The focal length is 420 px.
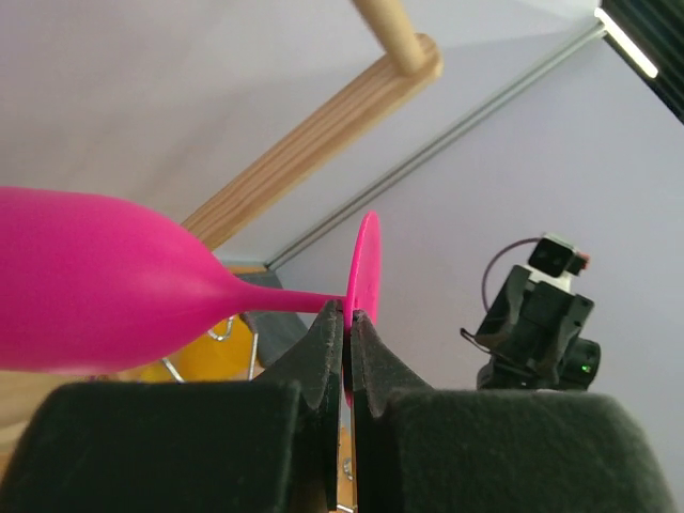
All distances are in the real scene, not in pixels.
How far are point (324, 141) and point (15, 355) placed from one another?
1.073 ft

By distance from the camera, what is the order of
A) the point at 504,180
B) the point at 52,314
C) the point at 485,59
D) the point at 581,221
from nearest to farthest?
the point at 52,314 → the point at 485,59 → the point at 581,221 → the point at 504,180

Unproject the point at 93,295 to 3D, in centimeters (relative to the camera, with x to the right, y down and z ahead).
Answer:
(-8.5, 1.2, 13.7)

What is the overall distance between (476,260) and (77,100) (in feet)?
2.562

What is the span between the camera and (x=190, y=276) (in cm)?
15.5

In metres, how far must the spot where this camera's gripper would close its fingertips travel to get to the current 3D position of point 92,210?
0.099

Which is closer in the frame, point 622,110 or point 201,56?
point 201,56

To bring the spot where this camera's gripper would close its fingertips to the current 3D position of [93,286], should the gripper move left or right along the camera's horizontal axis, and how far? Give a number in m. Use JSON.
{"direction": "left", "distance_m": 0.084}

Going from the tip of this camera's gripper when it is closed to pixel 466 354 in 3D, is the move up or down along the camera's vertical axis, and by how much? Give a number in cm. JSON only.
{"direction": "down", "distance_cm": 19.3}

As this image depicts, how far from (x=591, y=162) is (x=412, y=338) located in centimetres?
53.9

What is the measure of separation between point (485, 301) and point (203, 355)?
610 mm

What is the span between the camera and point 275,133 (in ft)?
2.210

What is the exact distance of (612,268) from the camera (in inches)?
32.34

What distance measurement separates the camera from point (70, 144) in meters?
0.494

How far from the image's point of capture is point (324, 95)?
0.653 metres

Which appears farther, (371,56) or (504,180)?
(504,180)

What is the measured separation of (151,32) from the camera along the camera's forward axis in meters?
0.425

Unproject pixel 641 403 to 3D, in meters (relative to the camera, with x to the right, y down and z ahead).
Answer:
(0.563, 0.275, 0.791)

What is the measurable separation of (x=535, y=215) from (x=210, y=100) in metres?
0.686

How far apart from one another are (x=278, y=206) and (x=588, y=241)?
648 millimetres

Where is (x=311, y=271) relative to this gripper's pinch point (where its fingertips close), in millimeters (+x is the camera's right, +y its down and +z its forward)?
(-97, 13, 964)

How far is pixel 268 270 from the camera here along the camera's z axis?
1.064 m

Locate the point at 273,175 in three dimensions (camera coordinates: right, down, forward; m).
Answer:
(-0.079, -0.088, 0.435)

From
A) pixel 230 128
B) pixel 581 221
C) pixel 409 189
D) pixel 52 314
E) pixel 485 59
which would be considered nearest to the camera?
pixel 52 314

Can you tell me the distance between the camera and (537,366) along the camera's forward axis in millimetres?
447

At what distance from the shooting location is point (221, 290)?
6.21 inches

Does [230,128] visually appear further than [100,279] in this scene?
Yes
